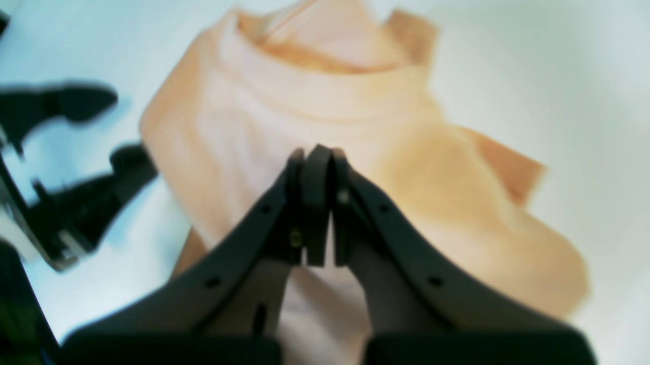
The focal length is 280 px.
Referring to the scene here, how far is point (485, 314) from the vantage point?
5.0 cm

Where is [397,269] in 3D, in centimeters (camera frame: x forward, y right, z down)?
(6.2, 1.6, 2.0)

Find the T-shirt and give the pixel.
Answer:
(284,116)

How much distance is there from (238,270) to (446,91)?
0.178 meters

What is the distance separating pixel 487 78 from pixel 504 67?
1.2 centimetres

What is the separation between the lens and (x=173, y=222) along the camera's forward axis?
0.232 m

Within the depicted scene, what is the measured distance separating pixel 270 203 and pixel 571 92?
0.614ft

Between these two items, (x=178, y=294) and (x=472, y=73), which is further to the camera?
(x=472, y=73)

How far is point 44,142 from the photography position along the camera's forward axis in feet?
0.999

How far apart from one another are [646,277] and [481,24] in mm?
172

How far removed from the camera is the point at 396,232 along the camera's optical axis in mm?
73

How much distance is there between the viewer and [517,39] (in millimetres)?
177

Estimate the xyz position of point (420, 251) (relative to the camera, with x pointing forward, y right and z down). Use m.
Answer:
(0.066, 0.023, 0.016)

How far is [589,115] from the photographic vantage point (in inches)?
6.15

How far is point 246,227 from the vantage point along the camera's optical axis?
0.075 m

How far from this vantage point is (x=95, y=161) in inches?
10.86

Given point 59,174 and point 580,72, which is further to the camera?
point 59,174

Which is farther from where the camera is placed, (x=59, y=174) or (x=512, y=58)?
(x=59, y=174)
